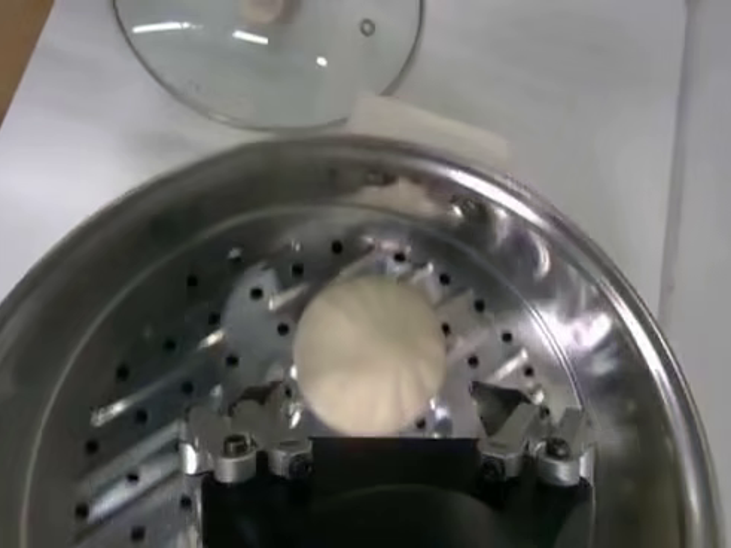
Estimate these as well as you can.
The estimated depth of the spot at pixel (301, 64) from the camera is 433 millimeters.
The spot at pixel (469, 94) and the spot at pixel (646, 262) sit about 234 millimeters from each other.
In camera coordinates, the spot at pixel (460, 24) has a depth of 477 millimeters.
Relative to the camera, the spot at pixel (224, 180) sits at a depth of 189 millimeters.
The spot at pixel (469, 94) sits 466 millimeters from the camera.
The additional distance from the camera to the spot at pixel (646, 262), beyond the spot at pixel (259, 527), is 347 millimeters.
Relative to the camera, the spot at pixel (232, 130) sits at a depth of 416 millimeters.
